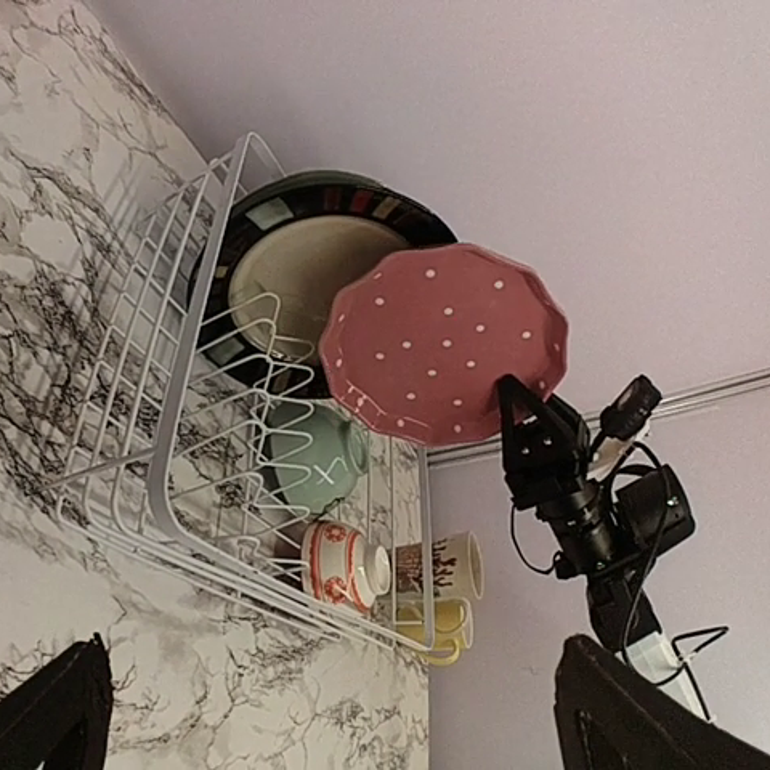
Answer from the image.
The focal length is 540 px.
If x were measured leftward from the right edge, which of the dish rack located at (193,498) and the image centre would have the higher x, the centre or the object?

the object

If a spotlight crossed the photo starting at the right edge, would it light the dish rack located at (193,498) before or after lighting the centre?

after

